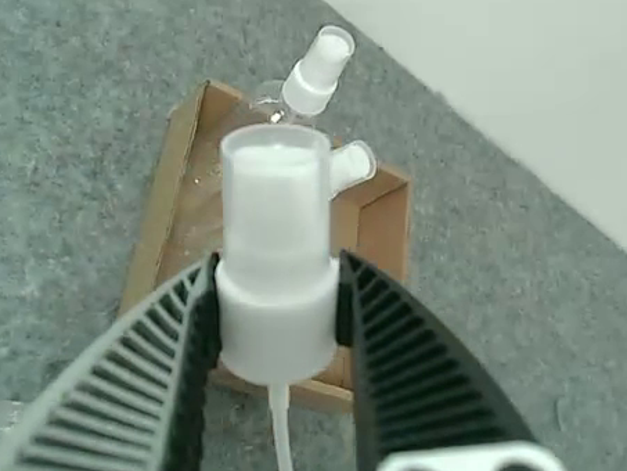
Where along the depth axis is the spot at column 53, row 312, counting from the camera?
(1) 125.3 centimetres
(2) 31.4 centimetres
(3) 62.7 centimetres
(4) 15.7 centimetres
2
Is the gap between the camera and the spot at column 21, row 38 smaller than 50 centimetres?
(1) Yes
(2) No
1
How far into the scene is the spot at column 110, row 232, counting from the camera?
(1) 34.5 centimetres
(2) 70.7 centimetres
1
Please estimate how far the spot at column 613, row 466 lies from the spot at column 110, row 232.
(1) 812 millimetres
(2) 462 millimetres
2
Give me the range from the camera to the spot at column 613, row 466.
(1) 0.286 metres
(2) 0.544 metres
2
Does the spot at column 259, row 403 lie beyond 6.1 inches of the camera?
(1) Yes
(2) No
1
